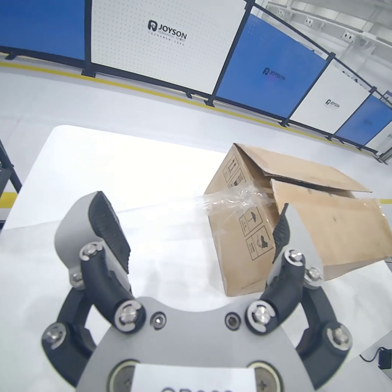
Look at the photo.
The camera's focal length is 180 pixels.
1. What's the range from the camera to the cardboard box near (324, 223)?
about 25.4 cm
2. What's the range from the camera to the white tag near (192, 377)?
about 4.5 cm
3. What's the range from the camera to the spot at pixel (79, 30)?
about 156.6 cm
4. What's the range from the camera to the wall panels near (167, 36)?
about 174.3 cm
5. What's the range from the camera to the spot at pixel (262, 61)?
about 213.9 cm
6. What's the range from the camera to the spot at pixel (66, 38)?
about 159.1 cm
